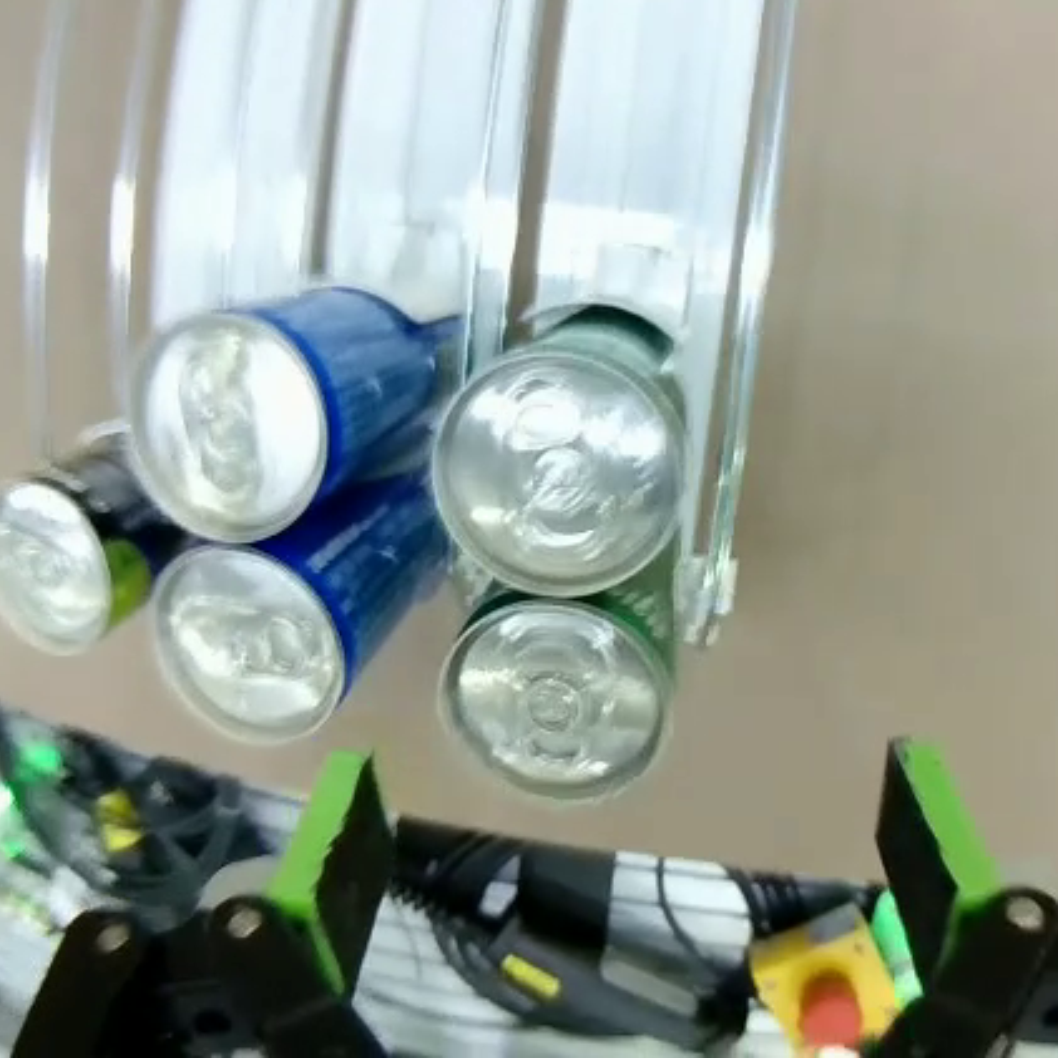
Where, left or right, would the Pepsi can at (265, 405) be in a top-bottom flipped copy of the picture? -> left
Does the Pepsi can at (265, 405) appear somewhere other than left of the photo's centre? -> no
In pixel coordinates with the origin at the top-left and y increasing downward, which has the smaller y value: the green can at (556, 682) or the Pepsi can at (265, 405)? -> the Pepsi can
Is there more horizontal room between the rack at (365, 89) and the left edge of the photo than between it and the right edge? -> no
